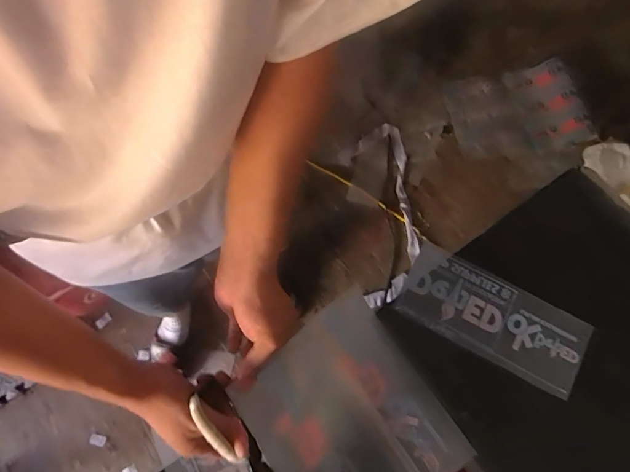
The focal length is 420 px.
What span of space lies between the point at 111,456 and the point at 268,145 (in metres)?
1.163

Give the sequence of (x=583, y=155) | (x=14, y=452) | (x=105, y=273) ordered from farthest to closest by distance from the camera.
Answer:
(x=583, y=155) > (x=14, y=452) > (x=105, y=273)

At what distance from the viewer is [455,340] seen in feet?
1.724

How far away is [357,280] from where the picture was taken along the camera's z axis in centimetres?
131.6

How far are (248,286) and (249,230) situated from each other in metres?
0.053

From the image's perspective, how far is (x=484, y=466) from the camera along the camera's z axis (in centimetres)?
48.5

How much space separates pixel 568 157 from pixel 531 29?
56.3 cm

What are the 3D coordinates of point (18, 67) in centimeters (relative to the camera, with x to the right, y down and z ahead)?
(-14.3, -8.1, 20.3)

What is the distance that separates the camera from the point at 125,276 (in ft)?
1.896

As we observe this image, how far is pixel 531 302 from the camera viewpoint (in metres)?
0.537

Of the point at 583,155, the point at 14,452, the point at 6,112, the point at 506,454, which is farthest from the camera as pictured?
the point at 583,155

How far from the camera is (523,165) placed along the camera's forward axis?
141.3cm

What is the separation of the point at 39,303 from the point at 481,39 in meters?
1.737

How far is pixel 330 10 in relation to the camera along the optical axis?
0.307 metres

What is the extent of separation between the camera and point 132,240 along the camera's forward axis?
472mm

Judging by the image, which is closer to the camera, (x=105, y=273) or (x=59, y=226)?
(x=59, y=226)

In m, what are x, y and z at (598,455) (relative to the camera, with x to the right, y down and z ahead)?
(0.313, 0.243, 0.466)

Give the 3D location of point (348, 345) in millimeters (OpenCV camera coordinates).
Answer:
(41, 133, 512)

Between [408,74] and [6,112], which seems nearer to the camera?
[6,112]

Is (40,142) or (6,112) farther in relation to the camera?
(40,142)

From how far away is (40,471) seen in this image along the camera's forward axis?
1.172 metres

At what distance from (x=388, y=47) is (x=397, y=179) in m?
0.500

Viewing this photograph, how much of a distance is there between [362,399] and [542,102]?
4.650 ft
